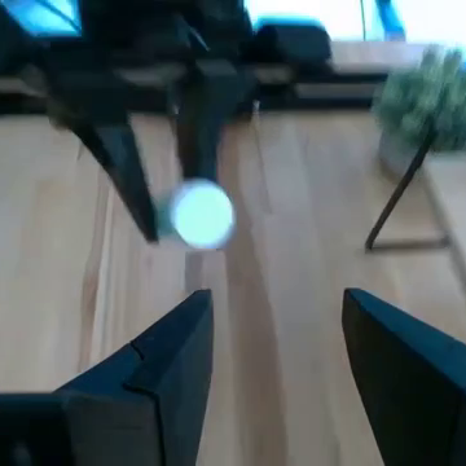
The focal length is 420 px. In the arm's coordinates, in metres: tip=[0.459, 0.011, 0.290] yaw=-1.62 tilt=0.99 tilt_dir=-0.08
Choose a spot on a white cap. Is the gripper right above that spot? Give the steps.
White cap: pixel (201, 209)
Going straight down, the gripper lands at: (241, 464)
Error right in the picture ≈ -0.026 m
Error up in the picture ≈ 0.049 m
Picture right, in the arm's axes = (cos(yaw), sin(yaw)) = (cos(-1.62), sin(-1.62)) = (-0.049, -0.999)
Picture up, in the arm's axes = (-sin(yaw), cos(yaw)) = (0.999, -0.049)
Move = error right · picture right + error up · picture up = -0.026 · (-0.049, -0.999) + 0.049 · (0.999, -0.049) = (0.050, 0.024) m
Target = tip + move = (0.459, 0.011) + (0.050, 0.024) = (0.509, 0.035) m
Length of the move = √(0.050² + 0.024²) = 0.055 m
Lined up (within 0.02 m)? 0.055 ≥ 0.02, so no
